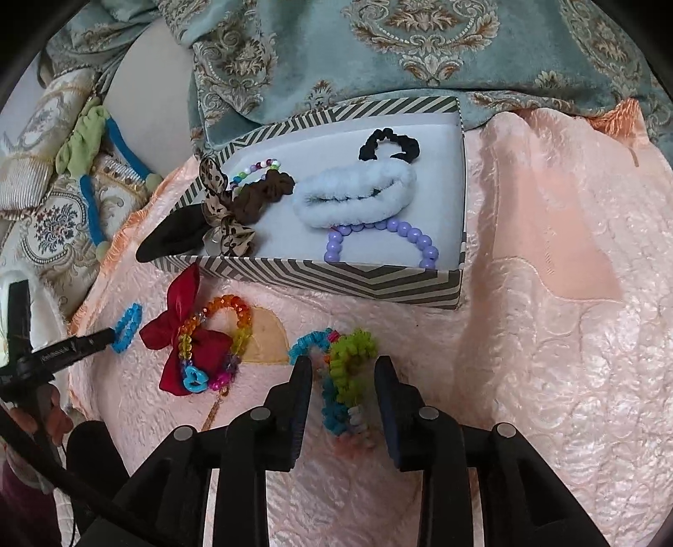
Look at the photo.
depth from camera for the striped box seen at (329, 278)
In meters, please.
Around 0.138 meters
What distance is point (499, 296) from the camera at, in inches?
Around 4.0 inches
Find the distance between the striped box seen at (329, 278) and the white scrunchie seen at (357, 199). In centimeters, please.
Around 5.6 centimeters
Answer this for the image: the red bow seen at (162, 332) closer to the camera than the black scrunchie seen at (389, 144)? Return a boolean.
True
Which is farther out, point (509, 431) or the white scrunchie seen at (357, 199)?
The white scrunchie seen at (357, 199)
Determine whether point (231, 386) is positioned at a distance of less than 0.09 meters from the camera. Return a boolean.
False
